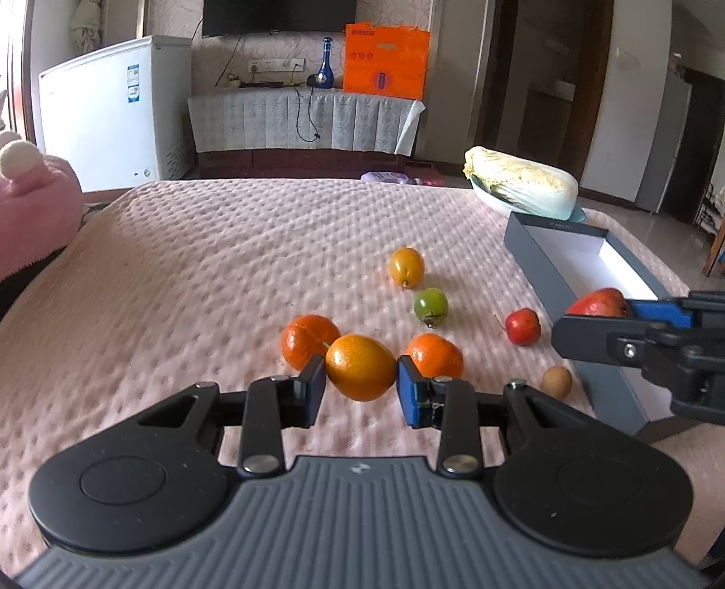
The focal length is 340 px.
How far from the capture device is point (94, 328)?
21.7 centimetres

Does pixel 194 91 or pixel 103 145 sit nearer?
pixel 103 145

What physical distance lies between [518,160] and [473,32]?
183.2cm

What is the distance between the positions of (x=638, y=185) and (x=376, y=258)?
10.911ft

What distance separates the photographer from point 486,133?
308.6cm

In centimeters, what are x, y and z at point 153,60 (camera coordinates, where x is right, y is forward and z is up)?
(-97.2, 109.7, 104.6)

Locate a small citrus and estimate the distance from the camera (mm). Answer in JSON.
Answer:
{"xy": [360, 372], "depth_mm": 137}

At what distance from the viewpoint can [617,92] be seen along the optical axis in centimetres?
174.3

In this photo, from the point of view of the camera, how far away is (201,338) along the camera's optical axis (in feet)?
0.76

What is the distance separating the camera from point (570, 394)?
212mm

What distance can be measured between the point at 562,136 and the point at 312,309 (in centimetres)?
313.5

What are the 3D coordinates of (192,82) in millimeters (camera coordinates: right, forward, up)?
(-1063, 1654, 1268)

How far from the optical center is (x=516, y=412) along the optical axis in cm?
7.9

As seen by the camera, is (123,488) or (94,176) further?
(94,176)

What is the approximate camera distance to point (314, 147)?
5.410ft

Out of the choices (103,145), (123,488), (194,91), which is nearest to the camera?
(123,488)

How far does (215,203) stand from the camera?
42.2 centimetres

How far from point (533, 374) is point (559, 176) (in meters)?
0.35
